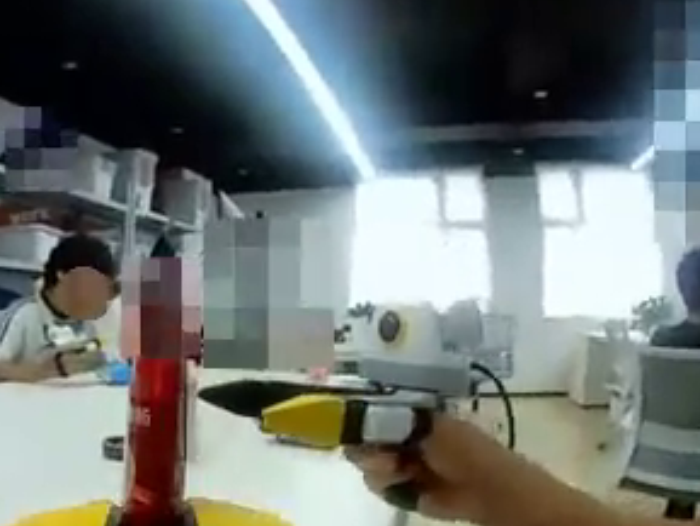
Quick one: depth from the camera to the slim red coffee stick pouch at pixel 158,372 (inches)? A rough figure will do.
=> The camera is 4 in from the slim red coffee stick pouch at pixel 158,372.
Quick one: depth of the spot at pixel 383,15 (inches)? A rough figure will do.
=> The camera is 118 in from the spot at pixel 383,15.
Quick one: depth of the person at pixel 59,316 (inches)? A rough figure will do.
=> The camera is 62 in from the person at pixel 59,316.
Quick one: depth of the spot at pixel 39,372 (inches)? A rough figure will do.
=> The camera is 53 in from the spot at pixel 39,372.
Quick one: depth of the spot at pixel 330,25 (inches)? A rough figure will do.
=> The camera is 120 in from the spot at pixel 330,25.
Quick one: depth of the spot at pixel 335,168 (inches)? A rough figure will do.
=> The camera is 237 in from the spot at pixel 335,168.
